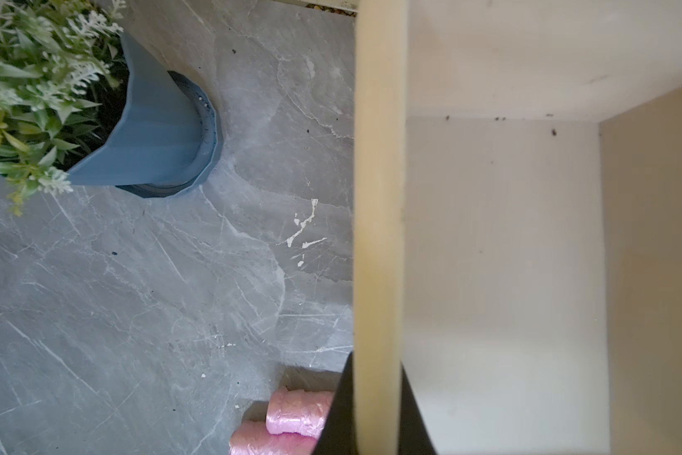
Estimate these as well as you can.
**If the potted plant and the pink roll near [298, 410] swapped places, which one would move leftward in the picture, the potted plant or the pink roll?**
the pink roll

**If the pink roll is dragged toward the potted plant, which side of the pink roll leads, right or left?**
left

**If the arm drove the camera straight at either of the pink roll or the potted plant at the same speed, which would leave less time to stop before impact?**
the potted plant

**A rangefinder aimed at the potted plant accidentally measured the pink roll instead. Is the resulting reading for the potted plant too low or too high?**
too high

